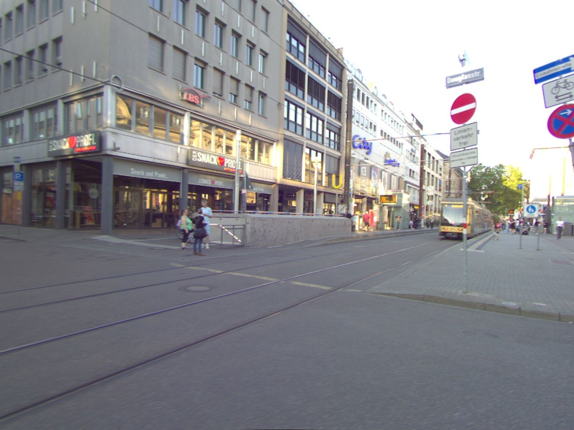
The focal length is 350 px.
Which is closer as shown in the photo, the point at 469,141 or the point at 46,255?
the point at 469,141

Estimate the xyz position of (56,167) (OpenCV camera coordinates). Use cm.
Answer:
(-1319, -260, 2016)

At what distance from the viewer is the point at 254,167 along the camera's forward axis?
91.0 feet

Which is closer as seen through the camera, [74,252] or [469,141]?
[469,141]

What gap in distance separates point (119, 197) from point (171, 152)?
386 inches

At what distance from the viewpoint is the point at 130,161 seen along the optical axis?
62.8 feet

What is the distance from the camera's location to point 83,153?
1847cm

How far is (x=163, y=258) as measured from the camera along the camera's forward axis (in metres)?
10.6

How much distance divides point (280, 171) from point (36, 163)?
17.3 metres

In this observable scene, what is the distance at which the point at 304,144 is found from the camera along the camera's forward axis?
115ft

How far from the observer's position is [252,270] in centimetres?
901

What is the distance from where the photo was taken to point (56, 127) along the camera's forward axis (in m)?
20.2

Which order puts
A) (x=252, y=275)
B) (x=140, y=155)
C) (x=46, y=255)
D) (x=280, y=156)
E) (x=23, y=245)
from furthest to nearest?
1. (x=280, y=156)
2. (x=140, y=155)
3. (x=23, y=245)
4. (x=46, y=255)
5. (x=252, y=275)

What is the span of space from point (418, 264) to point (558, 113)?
18.0 ft

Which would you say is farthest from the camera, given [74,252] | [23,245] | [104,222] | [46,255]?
[104,222]

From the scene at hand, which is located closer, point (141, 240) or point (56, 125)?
point (141, 240)

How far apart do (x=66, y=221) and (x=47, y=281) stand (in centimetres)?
1486

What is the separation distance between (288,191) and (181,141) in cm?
1907

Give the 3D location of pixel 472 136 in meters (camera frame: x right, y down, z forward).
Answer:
(3.50, -1.43, 6.70)

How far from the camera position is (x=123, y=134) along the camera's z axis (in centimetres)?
1831

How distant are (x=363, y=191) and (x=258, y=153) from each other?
2234cm

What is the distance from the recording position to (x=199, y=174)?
2344cm

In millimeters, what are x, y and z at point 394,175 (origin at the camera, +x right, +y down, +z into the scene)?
(18798, -6573, 61794)
